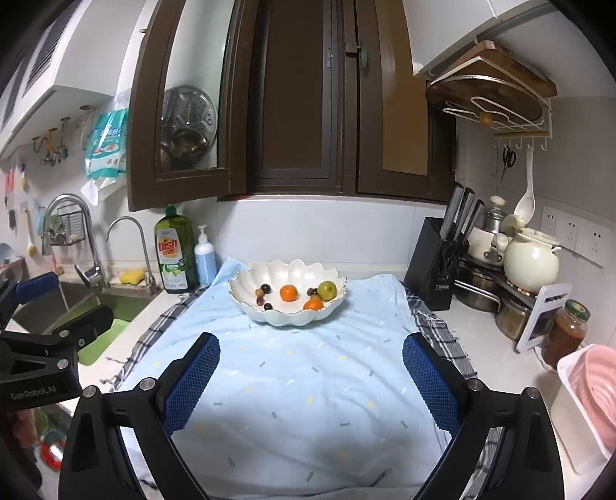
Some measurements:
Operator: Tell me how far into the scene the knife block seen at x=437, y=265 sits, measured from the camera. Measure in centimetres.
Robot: 52.6
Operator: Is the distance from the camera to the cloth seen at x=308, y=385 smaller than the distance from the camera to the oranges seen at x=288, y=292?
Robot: Yes.
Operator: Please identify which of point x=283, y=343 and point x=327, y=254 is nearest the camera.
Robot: point x=283, y=343
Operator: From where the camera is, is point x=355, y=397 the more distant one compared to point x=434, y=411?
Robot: Yes.
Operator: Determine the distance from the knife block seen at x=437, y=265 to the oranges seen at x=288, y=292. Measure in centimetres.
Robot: 37.6
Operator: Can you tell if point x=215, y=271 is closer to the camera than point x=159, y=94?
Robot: No.
